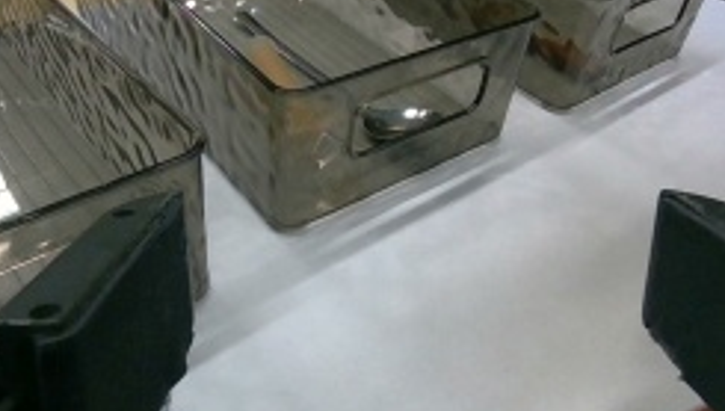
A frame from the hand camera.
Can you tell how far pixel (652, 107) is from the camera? 0.403 meters
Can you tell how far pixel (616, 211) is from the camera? 0.326 meters
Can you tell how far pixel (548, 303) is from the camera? 0.276 meters
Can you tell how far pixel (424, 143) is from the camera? 0.316 meters
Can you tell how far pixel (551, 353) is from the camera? 0.257 meters
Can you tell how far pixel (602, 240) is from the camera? 0.309 meters
